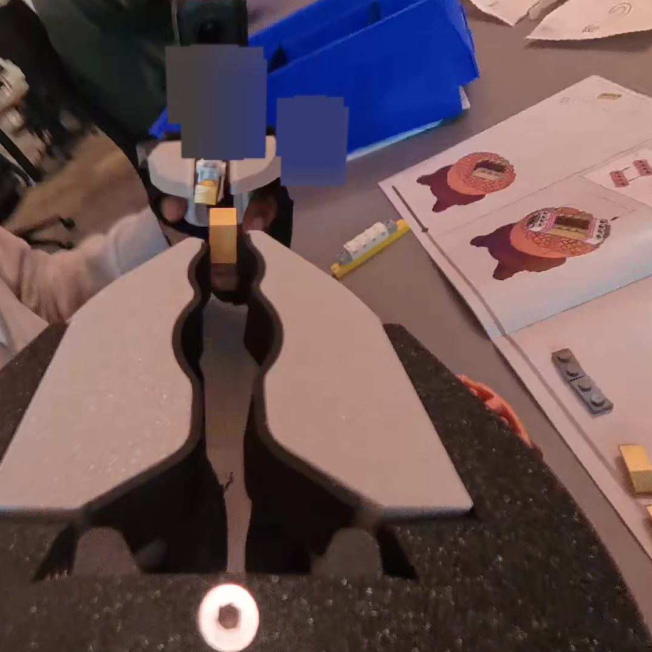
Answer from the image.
Can you tell how far the spot at [415, 138] is from the camera in millimetres? Format: JSON

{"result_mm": 452}

Checking: how far is the spot at [289, 346] from my camera right now in millimetres? Format: JSON

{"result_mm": 90}

Could you estimate how much farther the spot at [513, 248] is from the camera than the spot at [543, 584] in millimetres? Format: JSON

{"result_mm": 252}

